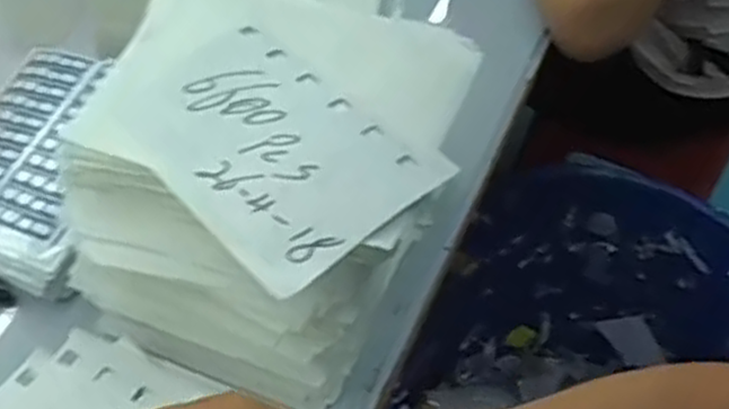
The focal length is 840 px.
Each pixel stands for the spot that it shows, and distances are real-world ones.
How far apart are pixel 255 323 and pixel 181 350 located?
103 mm

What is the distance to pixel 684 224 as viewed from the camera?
1.097m

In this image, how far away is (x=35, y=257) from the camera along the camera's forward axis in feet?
2.320

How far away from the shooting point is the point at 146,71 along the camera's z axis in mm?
675

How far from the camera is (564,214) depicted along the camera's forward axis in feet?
3.844

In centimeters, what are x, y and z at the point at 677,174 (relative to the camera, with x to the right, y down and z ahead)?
(47.1, -4.5, 131.0)

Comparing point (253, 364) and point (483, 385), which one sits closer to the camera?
point (253, 364)

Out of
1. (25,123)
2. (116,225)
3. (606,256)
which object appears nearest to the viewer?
(116,225)

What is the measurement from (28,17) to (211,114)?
41.1 centimetres

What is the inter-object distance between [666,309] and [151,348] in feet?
2.495

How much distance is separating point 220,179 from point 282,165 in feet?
0.152

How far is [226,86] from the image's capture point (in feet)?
2.140

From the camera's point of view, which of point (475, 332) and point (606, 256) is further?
point (475, 332)

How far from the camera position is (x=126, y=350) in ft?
2.188

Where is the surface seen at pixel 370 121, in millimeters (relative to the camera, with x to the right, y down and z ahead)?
(4, -63, 640)

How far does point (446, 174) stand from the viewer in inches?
24.43

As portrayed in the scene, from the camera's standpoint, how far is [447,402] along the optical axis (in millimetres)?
1364

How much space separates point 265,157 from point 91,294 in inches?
7.64

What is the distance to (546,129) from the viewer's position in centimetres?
134.5

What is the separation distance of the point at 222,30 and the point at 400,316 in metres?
0.295

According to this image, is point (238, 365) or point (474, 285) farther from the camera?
point (474, 285)

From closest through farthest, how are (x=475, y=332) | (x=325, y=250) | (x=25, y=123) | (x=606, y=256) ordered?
(x=325, y=250) < (x=25, y=123) < (x=606, y=256) < (x=475, y=332)

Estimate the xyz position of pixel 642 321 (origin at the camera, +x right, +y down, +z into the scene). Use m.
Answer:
(0.397, 0.169, 1.231)
